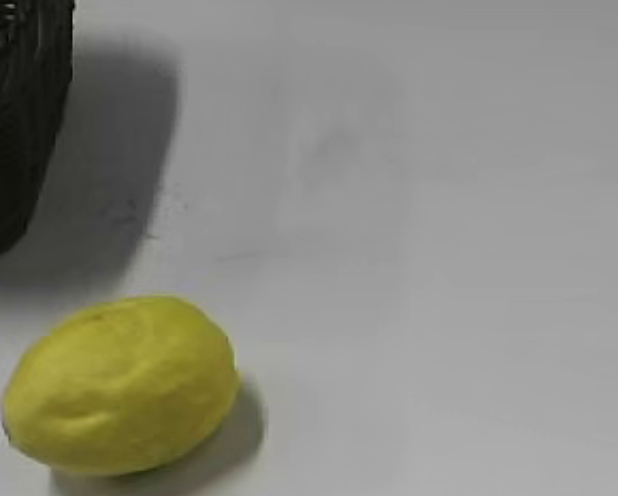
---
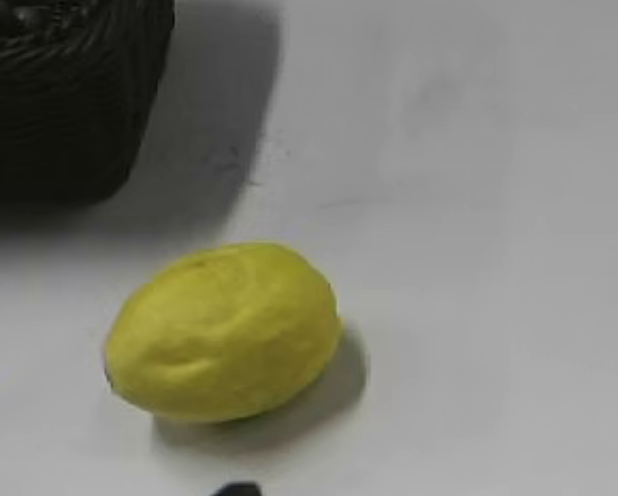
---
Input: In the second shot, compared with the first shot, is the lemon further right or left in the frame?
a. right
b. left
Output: a
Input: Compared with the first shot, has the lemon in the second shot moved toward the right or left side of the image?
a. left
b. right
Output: b
